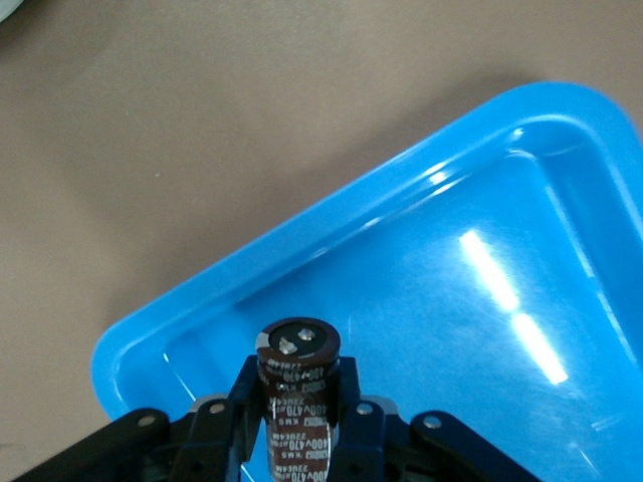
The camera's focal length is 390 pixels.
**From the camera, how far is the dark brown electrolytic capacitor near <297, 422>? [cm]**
13.3

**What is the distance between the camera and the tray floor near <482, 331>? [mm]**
191

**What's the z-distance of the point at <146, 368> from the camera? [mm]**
200

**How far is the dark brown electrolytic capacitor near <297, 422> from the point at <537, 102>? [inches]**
5.5

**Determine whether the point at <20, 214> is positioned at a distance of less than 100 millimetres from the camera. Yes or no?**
No

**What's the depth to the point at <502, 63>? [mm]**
166

